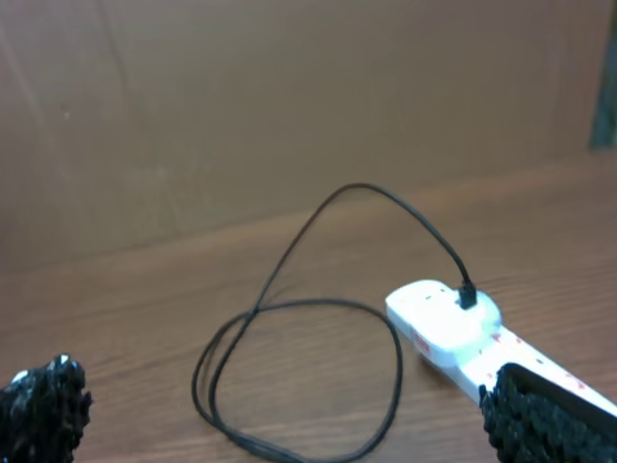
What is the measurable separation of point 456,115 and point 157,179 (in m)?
0.463

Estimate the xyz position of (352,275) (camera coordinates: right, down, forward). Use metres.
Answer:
(0.053, 0.053, 0.505)

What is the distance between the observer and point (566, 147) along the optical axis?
0.671 metres

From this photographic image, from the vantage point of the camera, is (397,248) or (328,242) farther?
(328,242)

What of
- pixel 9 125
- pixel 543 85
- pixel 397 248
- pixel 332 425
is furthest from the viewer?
pixel 543 85

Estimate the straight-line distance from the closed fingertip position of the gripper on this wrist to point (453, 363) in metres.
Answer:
0.273

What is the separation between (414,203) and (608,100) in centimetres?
33.6

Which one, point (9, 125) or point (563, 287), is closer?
point (563, 287)

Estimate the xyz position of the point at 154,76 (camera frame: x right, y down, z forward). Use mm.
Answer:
(-211, -213, 563)

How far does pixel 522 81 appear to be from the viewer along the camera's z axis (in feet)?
2.017

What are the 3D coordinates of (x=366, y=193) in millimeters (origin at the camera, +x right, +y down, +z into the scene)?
(93, -61, 673)

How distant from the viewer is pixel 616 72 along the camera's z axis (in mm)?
623

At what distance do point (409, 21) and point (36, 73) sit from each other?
0.509m

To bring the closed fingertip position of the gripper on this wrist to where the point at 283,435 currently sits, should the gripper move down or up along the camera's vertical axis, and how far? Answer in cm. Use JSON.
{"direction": "down", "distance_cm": 13.1}

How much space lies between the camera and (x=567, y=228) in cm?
51.0

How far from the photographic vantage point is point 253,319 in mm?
468

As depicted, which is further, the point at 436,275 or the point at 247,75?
the point at 247,75

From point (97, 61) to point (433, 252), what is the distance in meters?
0.508

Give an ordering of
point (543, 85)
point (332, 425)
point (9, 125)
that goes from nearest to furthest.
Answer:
point (332, 425) < point (9, 125) < point (543, 85)

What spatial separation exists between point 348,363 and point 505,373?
0.312 metres

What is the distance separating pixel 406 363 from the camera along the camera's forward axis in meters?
0.379

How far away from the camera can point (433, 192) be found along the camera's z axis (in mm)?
648

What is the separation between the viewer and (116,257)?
2.143 ft

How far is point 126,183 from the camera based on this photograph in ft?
2.063

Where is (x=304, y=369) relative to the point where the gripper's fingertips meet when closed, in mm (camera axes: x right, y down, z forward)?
(-1, 96, 299)

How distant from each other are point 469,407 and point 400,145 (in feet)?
1.350

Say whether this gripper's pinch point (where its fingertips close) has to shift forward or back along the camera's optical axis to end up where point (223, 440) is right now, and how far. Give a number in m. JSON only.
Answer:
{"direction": "forward", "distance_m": 0.249}
